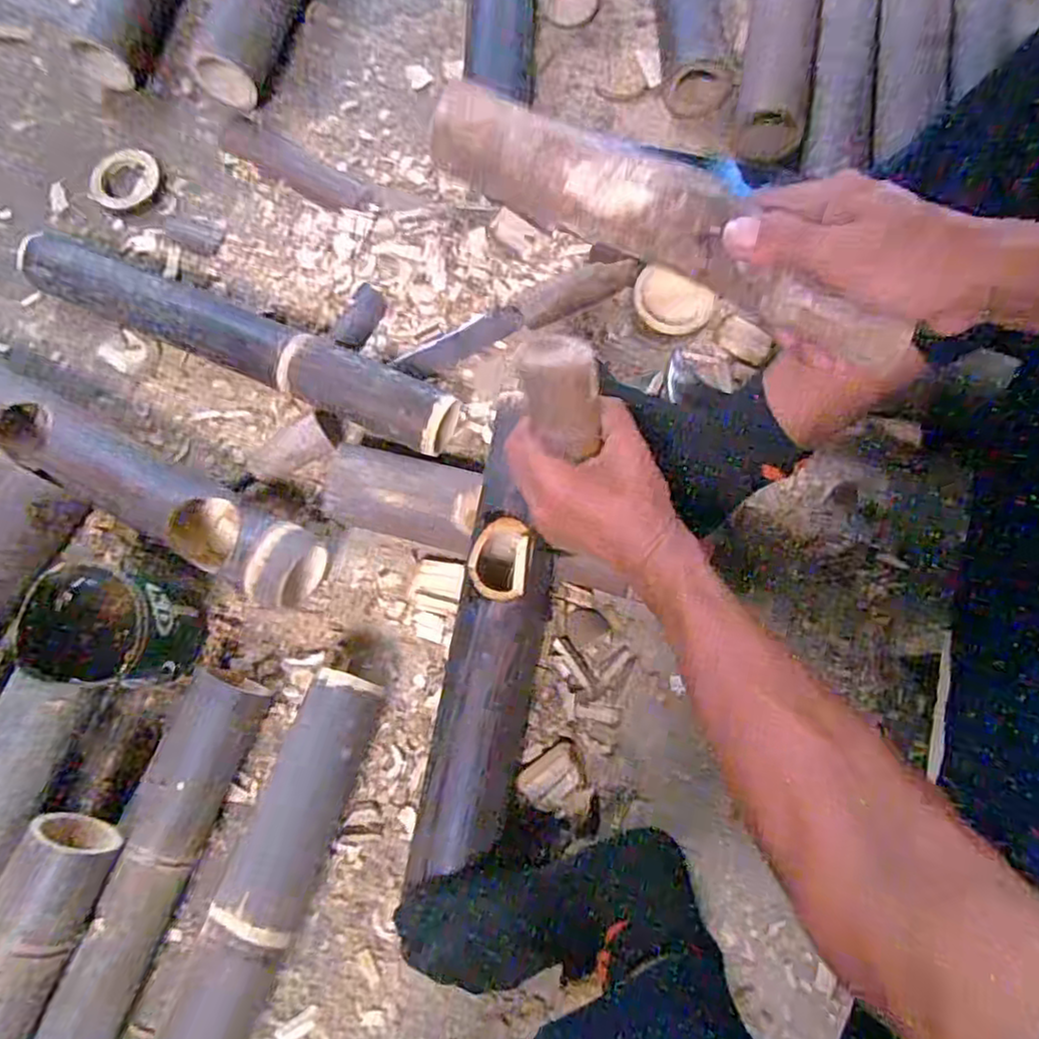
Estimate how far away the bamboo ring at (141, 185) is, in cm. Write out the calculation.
Opposite edges: (89, 181), (162, 181)
Real size ≈ 8.3 cm
Size in pixels = 162 - 89 = 73 px
Focal length ≈ 660 px
Depth = focal length · real size / size in pixels = 660 · 8.3 / 73 = 75.0 cm
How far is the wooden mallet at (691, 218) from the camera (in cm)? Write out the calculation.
Opposite edges: (435, 109), (911, 337)
Real size ≈ 28.8 cm
Size in pixels = √((911 - 435)² + (337 - 109)²) = 528 px
Depth = focal length · real size / size in pixels = 660 · 28.8 / 528 = 36.0 cm
